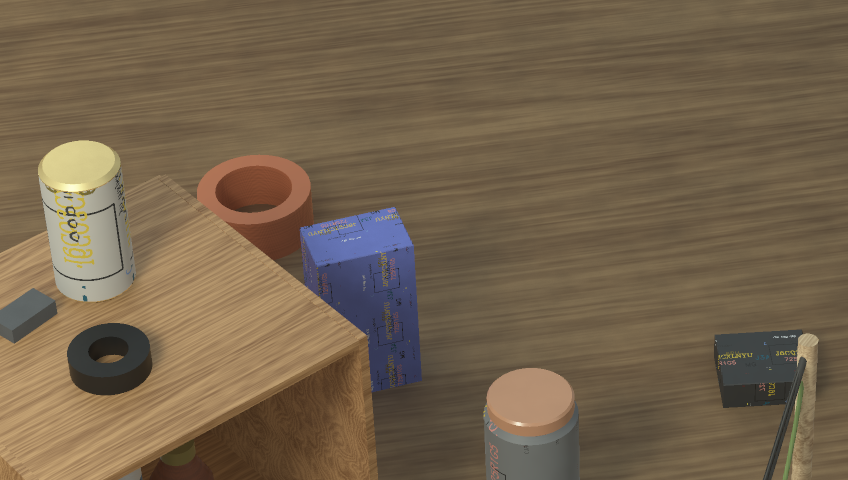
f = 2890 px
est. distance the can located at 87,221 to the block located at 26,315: 0.10 m
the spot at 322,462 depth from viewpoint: 2.46 m
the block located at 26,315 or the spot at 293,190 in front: the block located at 26,315
